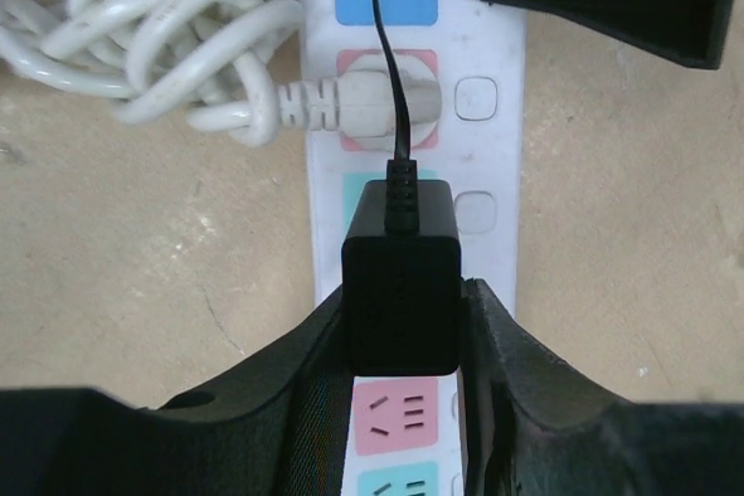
Taking its longest dimension, the black adapter measures about 5 centimeters.
The segment joining the black adapter near (402, 253) and the socket near (394, 404) has a length of 12 centimeters.
Of the socket near (394, 404) and the black adapter, the one farther from the camera is the socket.
